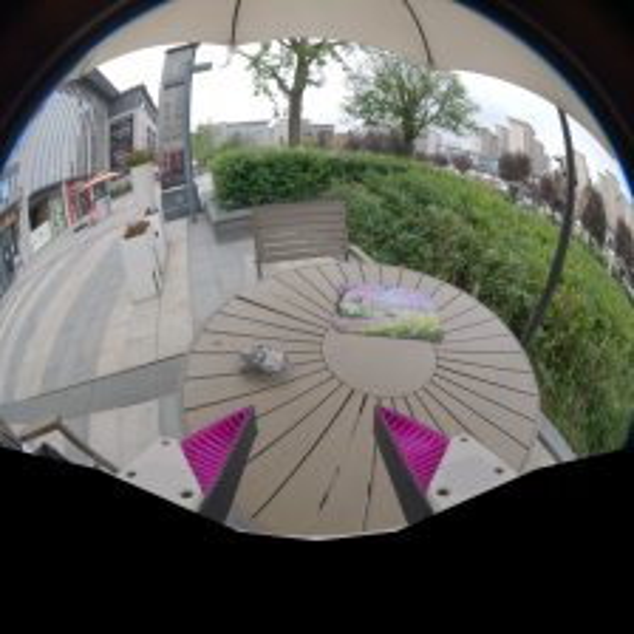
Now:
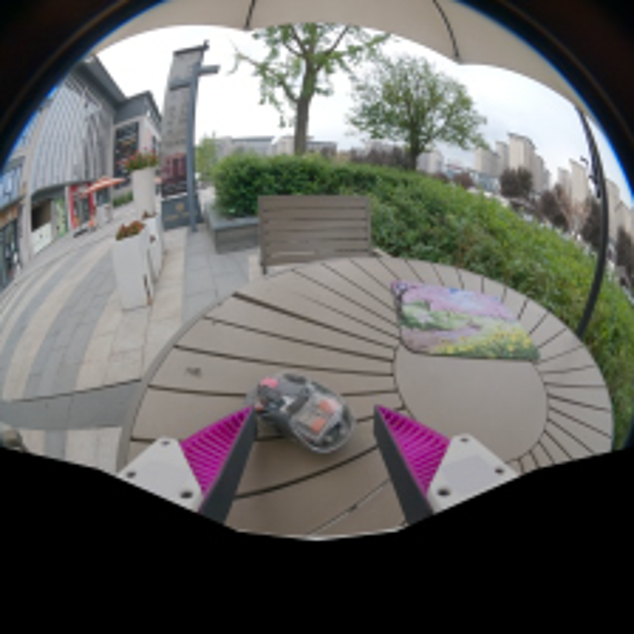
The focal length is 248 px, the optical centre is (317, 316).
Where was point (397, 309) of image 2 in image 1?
[337, 304]
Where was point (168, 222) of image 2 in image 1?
[168, 213]
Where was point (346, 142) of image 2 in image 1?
[343, 126]
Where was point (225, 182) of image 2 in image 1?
[222, 177]
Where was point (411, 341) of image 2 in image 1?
[338, 324]
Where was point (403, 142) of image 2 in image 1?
[397, 128]
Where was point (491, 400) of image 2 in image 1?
[381, 362]
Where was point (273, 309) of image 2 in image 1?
[259, 306]
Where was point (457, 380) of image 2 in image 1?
[360, 348]
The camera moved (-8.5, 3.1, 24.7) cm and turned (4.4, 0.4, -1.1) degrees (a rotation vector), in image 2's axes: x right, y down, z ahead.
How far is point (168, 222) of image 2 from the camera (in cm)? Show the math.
Same point in image 1: (168, 213)
Lens distortion: too large to triangulate
Estimated depth ≈ 422.0 cm
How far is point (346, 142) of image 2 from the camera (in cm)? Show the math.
Same point in image 1: (343, 126)
Lens distortion: too large to triangulate
Estimated depth ≈ 465.9 cm
